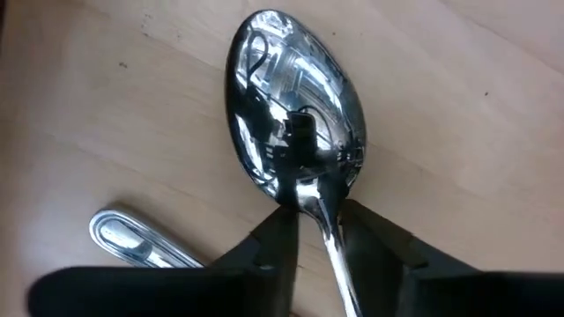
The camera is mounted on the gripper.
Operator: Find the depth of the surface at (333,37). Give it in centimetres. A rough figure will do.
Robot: around 9cm
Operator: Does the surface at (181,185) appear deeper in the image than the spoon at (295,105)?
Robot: yes
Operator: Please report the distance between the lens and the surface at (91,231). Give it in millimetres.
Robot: around 109mm
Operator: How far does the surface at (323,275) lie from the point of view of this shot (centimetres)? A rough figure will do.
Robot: around 12cm
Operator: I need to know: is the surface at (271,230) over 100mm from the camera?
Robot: no
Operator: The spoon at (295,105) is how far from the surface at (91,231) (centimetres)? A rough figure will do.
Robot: around 9cm
